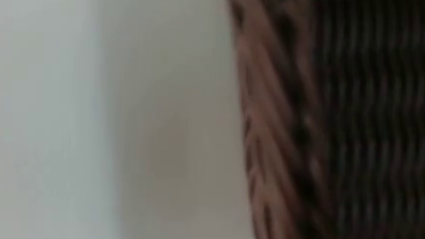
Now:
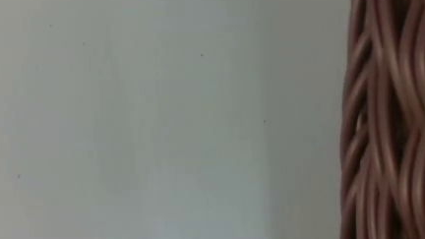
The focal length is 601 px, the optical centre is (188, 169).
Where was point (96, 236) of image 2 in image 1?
out of view
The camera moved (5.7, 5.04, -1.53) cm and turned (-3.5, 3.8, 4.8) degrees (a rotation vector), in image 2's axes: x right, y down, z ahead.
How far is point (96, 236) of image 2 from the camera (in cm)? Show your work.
Same point in image 1: out of view, so can't triangulate
Depth by eye ~ 24.2 cm
